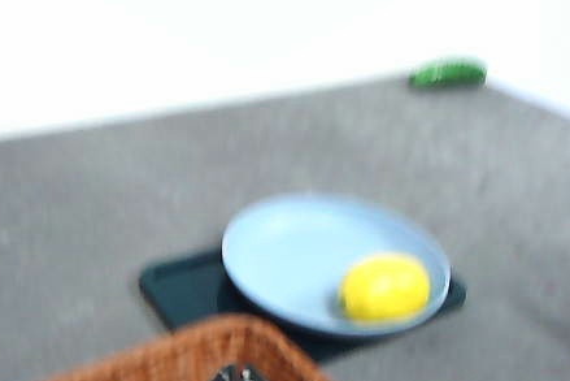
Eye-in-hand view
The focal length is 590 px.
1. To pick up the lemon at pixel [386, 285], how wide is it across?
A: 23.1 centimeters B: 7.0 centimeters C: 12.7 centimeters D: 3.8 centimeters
B
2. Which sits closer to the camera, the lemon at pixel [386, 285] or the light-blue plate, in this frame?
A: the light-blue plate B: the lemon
B
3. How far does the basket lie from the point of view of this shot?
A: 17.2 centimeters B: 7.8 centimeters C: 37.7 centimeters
C
